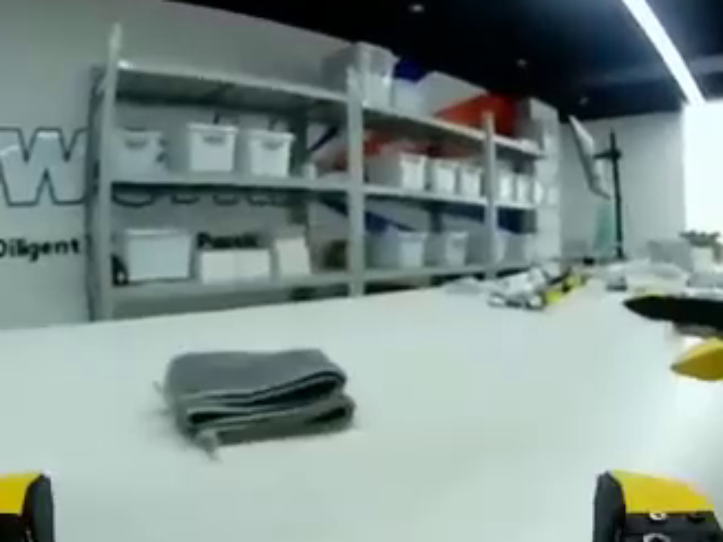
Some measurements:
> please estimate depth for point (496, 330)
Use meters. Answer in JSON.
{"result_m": 0.96}
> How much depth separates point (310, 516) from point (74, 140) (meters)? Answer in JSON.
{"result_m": 1.98}
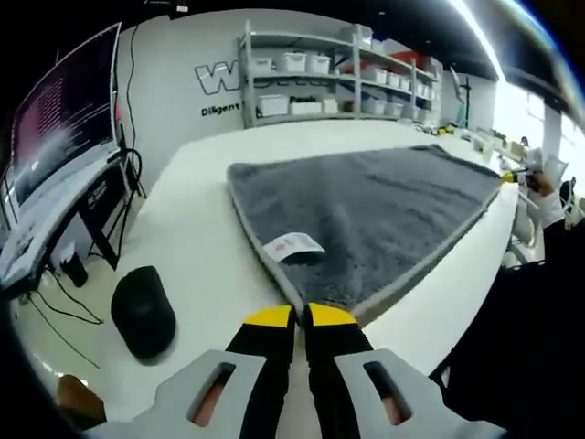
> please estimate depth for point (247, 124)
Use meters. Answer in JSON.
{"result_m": 2.37}
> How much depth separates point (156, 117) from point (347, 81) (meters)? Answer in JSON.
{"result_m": 0.89}
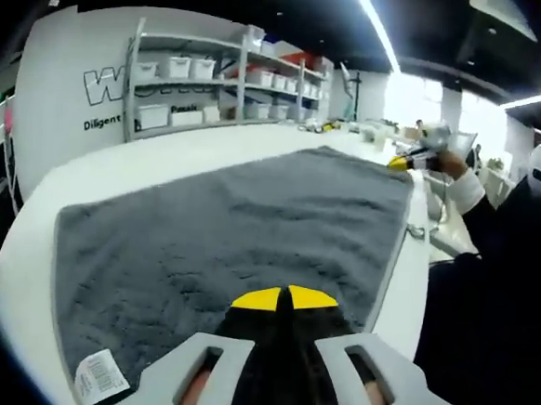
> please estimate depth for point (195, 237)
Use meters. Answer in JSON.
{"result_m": 0.19}
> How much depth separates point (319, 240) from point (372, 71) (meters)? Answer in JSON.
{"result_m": 4.28}
